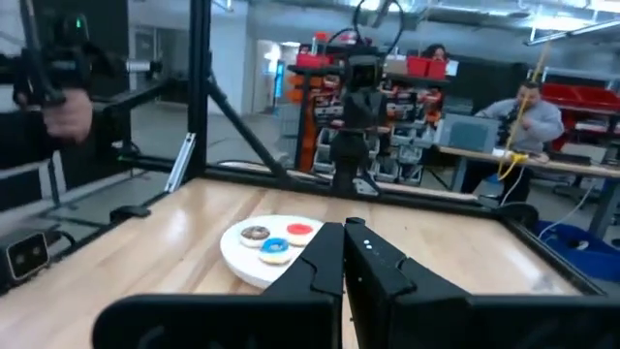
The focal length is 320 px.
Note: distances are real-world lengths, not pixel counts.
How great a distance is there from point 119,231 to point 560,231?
2.94 metres

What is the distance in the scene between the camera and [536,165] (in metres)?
2.07

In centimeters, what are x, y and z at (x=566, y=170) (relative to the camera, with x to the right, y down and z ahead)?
(168.6, -4.0, 206.8)

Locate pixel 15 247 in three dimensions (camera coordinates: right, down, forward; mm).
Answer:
(-319, 77, 337)

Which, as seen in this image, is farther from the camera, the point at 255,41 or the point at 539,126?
the point at 255,41

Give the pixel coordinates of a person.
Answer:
(528,111)

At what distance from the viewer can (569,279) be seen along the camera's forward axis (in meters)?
0.50

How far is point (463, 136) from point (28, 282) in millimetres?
2312

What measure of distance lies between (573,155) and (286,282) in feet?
9.32

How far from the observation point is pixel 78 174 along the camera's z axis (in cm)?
240.5

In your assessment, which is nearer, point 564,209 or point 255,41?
point 564,209

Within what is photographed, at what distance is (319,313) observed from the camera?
34 mm

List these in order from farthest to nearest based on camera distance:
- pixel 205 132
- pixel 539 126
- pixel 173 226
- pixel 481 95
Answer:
pixel 481 95
pixel 539 126
pixel 205 132
pixel 173 226

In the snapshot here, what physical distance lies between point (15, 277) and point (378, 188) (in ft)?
2.09

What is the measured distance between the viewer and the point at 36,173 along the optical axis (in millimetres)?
2073

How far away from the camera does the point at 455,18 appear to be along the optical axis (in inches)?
158.39

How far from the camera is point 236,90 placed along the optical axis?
487.7 centimetres

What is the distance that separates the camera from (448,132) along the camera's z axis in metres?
2.21
